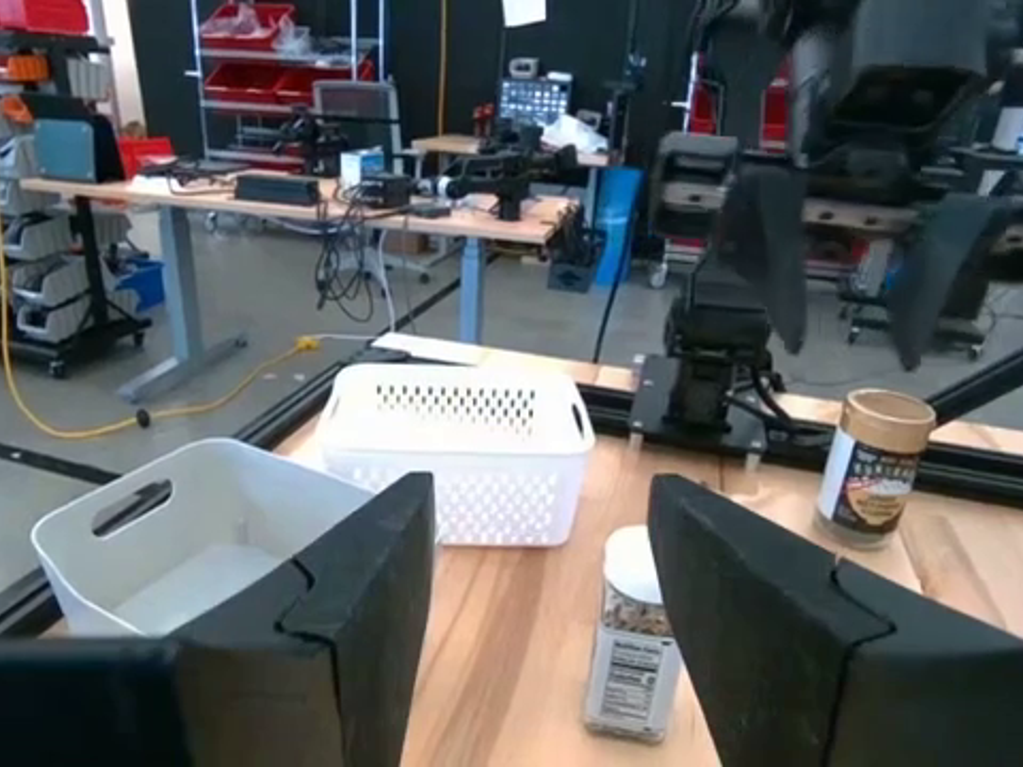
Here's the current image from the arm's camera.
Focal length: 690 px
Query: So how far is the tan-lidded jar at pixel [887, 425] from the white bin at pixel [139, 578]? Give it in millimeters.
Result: 519 millimeters
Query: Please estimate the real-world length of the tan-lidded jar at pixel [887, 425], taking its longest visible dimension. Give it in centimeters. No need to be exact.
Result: 12 centimeters
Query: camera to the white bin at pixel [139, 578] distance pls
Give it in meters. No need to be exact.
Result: 0.43 meters
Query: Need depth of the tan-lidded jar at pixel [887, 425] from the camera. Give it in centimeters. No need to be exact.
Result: 49 centimeters
